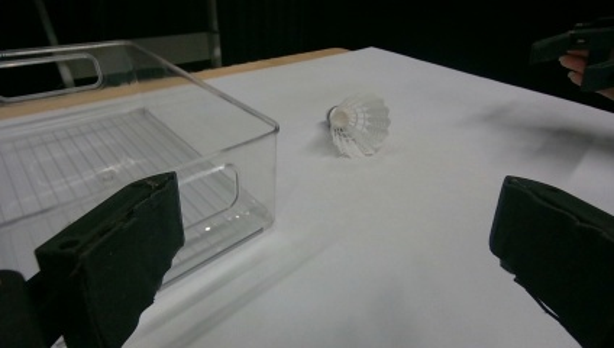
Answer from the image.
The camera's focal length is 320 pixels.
1. Tell me how wide the white shuttlecock is.
a) 60 millimeters
b) 29 millimeters
a)
